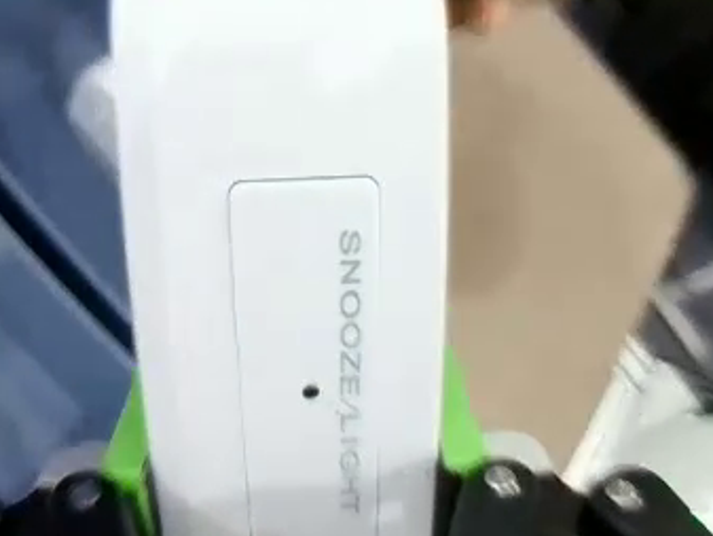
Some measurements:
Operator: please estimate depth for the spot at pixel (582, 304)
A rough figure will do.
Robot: roughly 60 cm
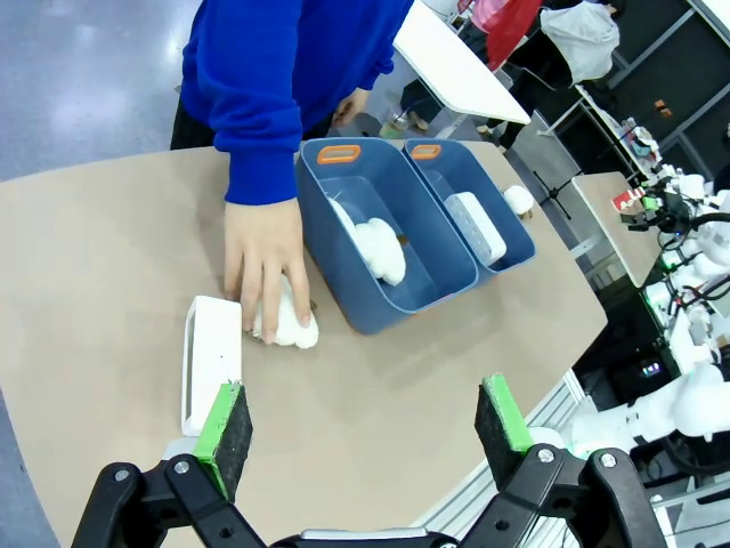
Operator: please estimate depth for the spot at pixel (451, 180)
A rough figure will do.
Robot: roughly 84 cm
